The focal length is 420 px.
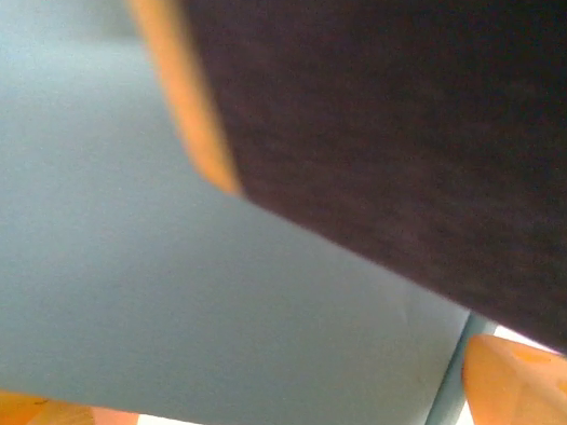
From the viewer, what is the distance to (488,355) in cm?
8.2

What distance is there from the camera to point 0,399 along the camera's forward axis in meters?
0.072

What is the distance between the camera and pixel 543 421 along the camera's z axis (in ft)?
0.211

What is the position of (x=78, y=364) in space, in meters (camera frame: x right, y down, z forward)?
(-0.038, 0.028, 0.079)

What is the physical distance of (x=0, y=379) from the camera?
75 millimetres

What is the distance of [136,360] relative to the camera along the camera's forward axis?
0.083 metres

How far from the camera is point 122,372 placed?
8.1cm

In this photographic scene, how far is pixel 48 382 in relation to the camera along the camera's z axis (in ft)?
0.235

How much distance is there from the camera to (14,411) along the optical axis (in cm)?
7.4

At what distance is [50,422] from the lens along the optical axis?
0.064 meters
